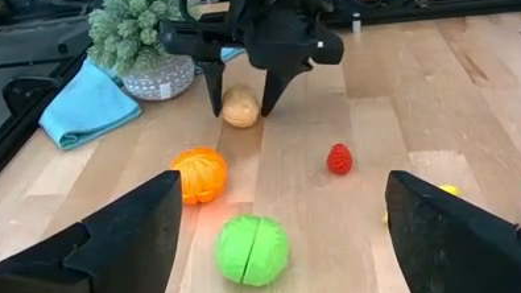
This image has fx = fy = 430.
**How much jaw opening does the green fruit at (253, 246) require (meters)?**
0.050

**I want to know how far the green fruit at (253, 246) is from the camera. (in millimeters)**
285

